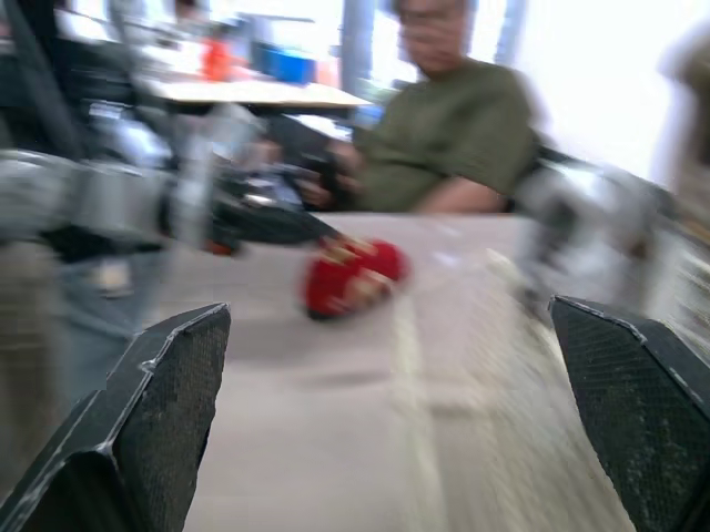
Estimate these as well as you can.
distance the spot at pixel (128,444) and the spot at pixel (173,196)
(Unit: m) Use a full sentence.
Taking depth into account, the spot at pixel (128,444) and the spot at pixel (173,196) are 0.324 metres apart.
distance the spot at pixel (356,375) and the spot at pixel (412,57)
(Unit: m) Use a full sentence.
Taking depth into account, the spot at pixel (356,375) and the spot at pixel (412,57) are 0.767 metres apart.
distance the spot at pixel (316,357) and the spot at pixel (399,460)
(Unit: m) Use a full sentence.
Taking depth into account, the spot at pixel (316,357) and the spot at pixel (399,460) are 0.122 metres apart.
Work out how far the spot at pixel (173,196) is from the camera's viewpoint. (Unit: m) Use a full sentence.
From the lens, the spot at pixel (173,196) is about 0.351 metres away.
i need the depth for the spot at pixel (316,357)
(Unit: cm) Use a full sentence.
Seen from the camera, the spot at pixel (316,357) lies at a depth of 38.2 centimetres.
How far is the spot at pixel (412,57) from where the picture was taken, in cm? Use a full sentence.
The spot at pixel (412,57) lies at roughly 90.5 centimetres from the camera.
